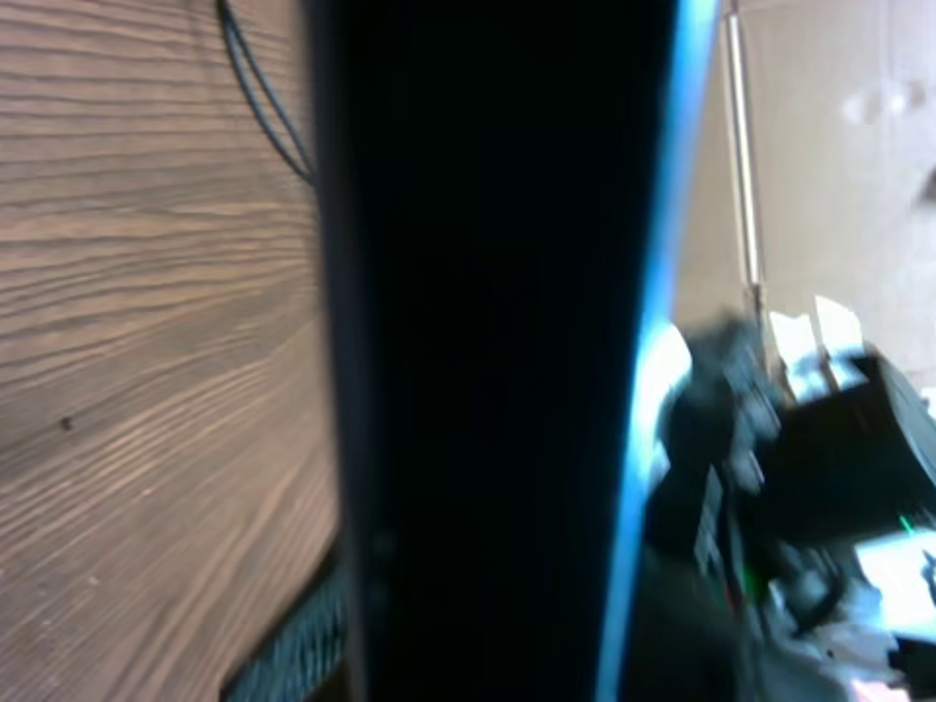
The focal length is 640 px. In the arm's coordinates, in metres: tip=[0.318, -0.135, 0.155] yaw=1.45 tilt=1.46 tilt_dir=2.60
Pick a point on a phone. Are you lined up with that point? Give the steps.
Phone: at (494, 351)
Going straight down, the gripper lands: left of the picture
Error right in the picture ~ -0.045 m, ignoring height (the point only appears right of the landing spot because of the viewpoint)
Error up in the picture ~ 0.006 m
Picture right, in the arm's axes = (cos(yaw), sin(yaw)) = (cos(1.45), sin(1.45)) = (0.121, 0.993)
Picture up, in the arm's axes = (-sin(yaw), cos(yaw)) = (-0.993, 0.121)
Move = error right * picture right + error up * picture up = -0.045 * (0.121, 0.993) + 0.006 * (-0.993, 0.121) = (-0.011, -0.044) m
Target = tip + move = (0.318, -0.135) + (-0.011, -0.044) = (0.307, -0.179) m
Distance to move = sqrt((-0.011)**2 + (-0.044)**2) = 0.045 m
Lined up (within 0.02 m)? 0.045 >= 0.02, so no
